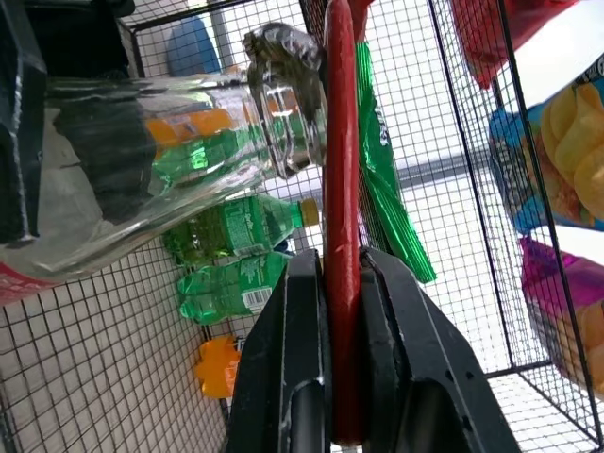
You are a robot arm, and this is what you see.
<question>So how far is the red bottle opener located at <340, 217> from the cap located at <310, 212>, in m?</question>
<answer>0.323</answer>
<question>So how far is the point at <328, 277> from the point at <576, 87>, in m?</question>
<answer>0.302</answer>
<question>So how far is the point at <104, 304> from the point at <149, 433>, in m?</question>
<answer>0.101</answer>
<question>So how far is the point at <102, 440> from the point at <337, 73>, in m?</question>
<answer>0.247</answer>
<question>Estimate the camera's range to the cap located at <310, 212>. Measure in m.</question>
<answer>0.392</answer>
<question>Range to the point at <149, 433>, in m?</question>
<answer>0.265</answer>
<question>What's the depth of the red bottle opener located at <340, 217> in this frame, in m?</question>
<answer>0.069</answer>
